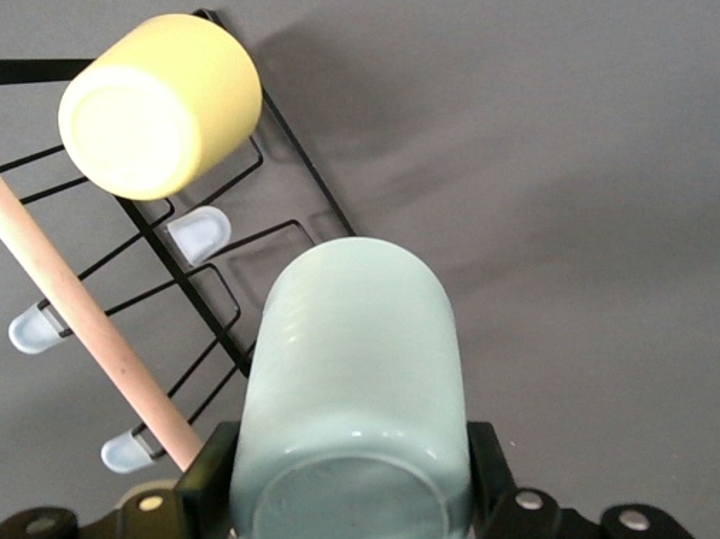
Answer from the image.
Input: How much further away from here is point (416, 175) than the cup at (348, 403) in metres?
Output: Around 0.243 m, I think.
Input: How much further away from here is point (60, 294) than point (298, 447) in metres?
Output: Around 0.109 m, I think.
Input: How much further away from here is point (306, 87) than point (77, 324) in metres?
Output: Around 0.123 m, I think.
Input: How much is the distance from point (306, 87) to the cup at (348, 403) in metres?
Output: 0.277 m
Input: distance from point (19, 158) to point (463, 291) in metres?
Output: The distance is about 0.328 m.
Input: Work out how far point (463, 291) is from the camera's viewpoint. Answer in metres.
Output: I'd say 0.388 m.
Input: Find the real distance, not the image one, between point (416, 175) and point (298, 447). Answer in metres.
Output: I get 0.271 m.
